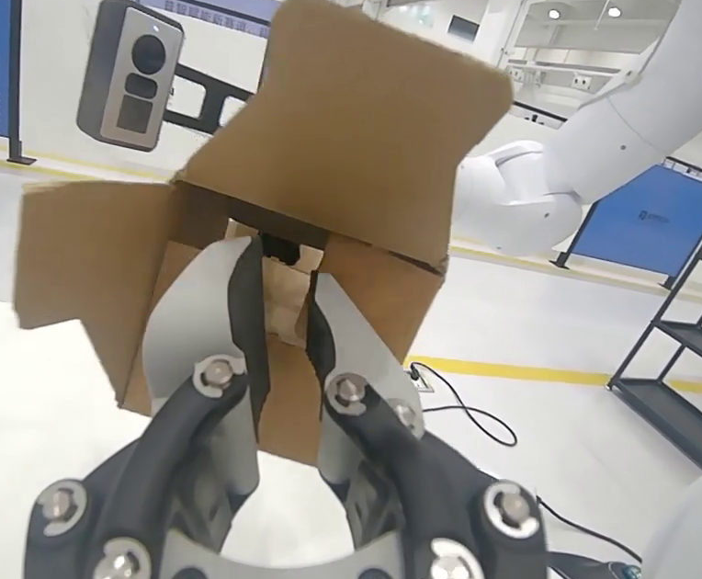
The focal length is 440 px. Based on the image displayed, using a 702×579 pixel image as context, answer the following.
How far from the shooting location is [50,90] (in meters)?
2.351

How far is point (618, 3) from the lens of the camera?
15.992 ft

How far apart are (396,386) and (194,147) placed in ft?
9.991

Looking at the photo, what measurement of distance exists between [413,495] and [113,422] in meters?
0.439

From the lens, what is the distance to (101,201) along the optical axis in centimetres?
9.1

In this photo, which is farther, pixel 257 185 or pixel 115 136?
pixel 115 136

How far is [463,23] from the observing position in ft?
19.092

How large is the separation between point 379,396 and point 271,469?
405mm

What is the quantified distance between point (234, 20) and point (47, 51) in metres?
1.120

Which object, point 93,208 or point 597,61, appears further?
point 597,61

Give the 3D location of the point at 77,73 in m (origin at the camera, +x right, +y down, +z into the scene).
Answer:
(-1.608, -1.283, 2.348)

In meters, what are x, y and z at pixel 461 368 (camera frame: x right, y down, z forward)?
(0.481, 0.347, 2.011)

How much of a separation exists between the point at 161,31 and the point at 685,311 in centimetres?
428.3

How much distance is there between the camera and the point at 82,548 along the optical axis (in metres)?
0.058

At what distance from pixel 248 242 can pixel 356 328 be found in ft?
0.122

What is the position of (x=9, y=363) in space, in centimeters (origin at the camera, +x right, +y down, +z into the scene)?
(-36.8, 8.1, 42.5)

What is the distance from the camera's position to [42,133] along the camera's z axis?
2467 mm

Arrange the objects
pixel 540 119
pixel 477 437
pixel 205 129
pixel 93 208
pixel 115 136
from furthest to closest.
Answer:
1. pixel 540 119
2. pixel 477 437
3. pixel 205 129
4. pixel 115 136
5. pixel 93 208

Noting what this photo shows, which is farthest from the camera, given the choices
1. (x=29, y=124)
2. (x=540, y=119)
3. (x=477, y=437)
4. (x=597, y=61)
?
(x=597, y=61)

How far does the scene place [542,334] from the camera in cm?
261.8

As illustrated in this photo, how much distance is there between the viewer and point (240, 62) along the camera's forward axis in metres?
2.597

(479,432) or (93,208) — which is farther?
(479,432)

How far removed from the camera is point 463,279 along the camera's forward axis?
3.038 metres
